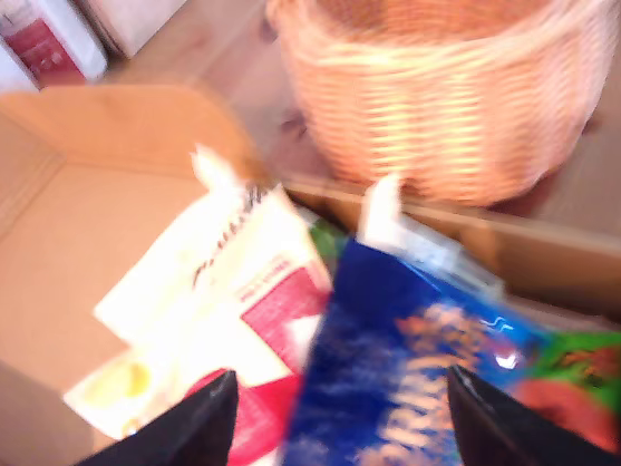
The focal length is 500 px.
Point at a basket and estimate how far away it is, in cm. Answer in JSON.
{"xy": [466, 97], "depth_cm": 25.0}
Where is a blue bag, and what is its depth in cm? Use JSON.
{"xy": [372, 459], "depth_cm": 19.6}
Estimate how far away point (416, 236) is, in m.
0.24
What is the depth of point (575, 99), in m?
0.27
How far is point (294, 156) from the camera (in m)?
0.39
